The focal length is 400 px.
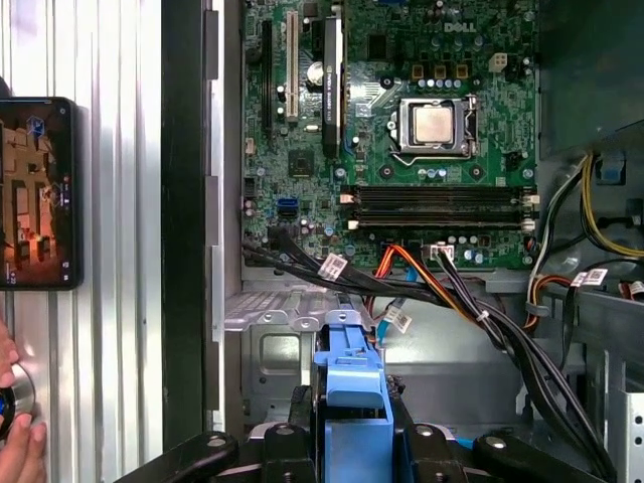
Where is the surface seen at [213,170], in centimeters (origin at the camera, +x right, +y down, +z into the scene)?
(-5.0, -3.4, 18.2)

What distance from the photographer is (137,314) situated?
1.163 feet

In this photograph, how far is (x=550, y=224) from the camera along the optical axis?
32.8 centimetres

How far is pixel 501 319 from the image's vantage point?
0.913ft

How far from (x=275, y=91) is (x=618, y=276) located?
310mm

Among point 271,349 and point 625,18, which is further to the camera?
point 271,349

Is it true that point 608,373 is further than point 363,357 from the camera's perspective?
Yes

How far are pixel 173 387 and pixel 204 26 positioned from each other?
0.536 feet

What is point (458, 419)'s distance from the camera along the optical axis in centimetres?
35.0

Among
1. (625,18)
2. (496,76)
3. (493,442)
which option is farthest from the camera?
(496,76)

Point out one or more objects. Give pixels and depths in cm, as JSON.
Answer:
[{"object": "phone", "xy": [35, 192], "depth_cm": 33.9}, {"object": "blue carrier bracket", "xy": [352, 397], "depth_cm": 12.0}]

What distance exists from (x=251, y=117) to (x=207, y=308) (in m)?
0.20

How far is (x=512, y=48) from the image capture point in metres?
0.33

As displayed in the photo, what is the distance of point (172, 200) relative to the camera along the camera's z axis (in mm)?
176

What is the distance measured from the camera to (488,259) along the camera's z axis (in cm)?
33.3

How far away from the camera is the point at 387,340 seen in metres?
0.35

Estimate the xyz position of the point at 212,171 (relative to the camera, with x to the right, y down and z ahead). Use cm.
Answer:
(-5.0, -3.4, 18.2)

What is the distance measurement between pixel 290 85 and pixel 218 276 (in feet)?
0.66
